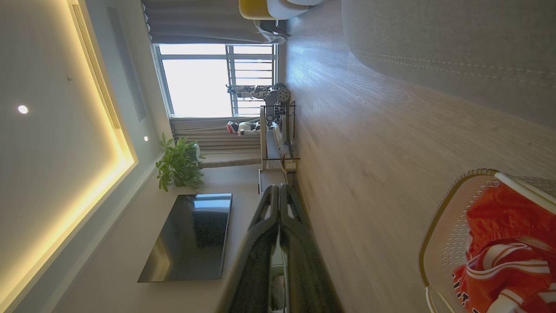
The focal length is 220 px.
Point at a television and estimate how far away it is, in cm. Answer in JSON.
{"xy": [191, 237], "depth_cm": 239.9}
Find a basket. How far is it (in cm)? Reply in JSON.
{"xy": [443, 230], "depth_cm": 40.8}
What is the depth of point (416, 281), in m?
0.670
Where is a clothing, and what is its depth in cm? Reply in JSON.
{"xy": [504, 243], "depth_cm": 35.1}
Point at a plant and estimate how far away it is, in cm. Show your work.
Position in the image: (178, 165)
Edge pixels: (179, 137), (179, 186)
Apparent size = 186 − 137 = 49 px
Actual size ≈ 78.5 cm
Distance = focal length × actual size ÷ apparent size = 220 × 78.5 ÷ 49 = 352.4 cm
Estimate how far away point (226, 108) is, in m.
3.955
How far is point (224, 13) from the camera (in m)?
3.130
